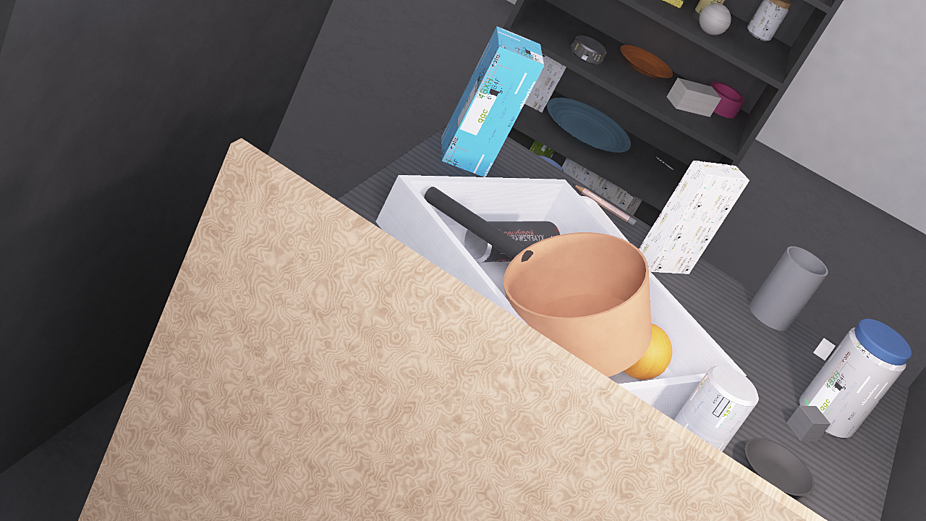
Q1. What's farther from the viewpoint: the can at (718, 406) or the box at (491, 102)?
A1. The box.

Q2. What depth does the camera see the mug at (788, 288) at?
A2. 195 centimeters.

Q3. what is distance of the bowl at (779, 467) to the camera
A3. 168 centimeters.

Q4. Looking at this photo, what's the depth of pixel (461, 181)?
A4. 176 centimeters.

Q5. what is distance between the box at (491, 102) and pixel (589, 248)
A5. 34 centimeters.

